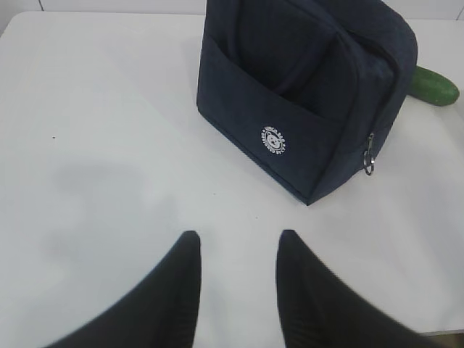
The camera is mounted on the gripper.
the round white logo seen at [272, 139] distance from viewpoint: 38.3 cm
width (the round white logo seen at [272, 139]): 3.4 cm
3D distance between the round white logo seen at [272, 139] and the bag seen at [305, 79]: 8.2 cm
